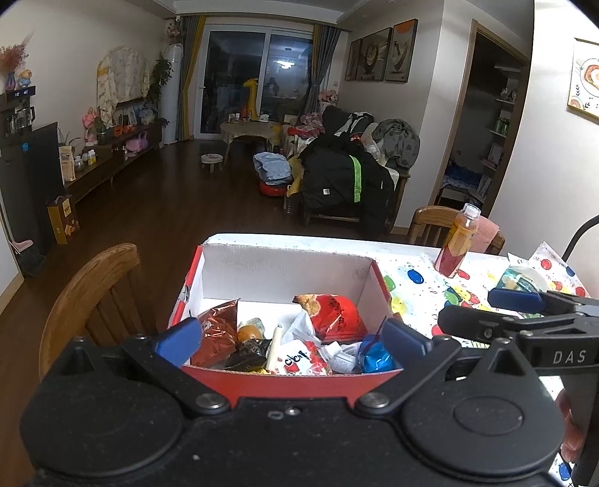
Q1. Assess if the spot at [285, 323] is at a larger distance from the camera than the spot at [128, 350]. (Y/N)
A1. Y.

Q2. Checking: how far is the spot at [332, 64] from my camera right now?
A2. 392.8 cm.

Q3. Does the spot at [105, 354] or the spot at [318, 186] sit farther from the camera?
A3. The spot at [318, 186].

Q4. In this picture, how far from the camera is the spot at [422, 139]?
A4. 199.3 cm.

Q5. Estimate the camera's range to the spot at [335, 288].
A5. 47.4 cm.

Q6. How far from the spot at [128, 350] is the spot at [105, 354]?
A6. 0.9 cm.

Q7. How much distance lies between the spot at [318, 186] and the spot at [422, 139], point to point?
A7. 100.4 cm.

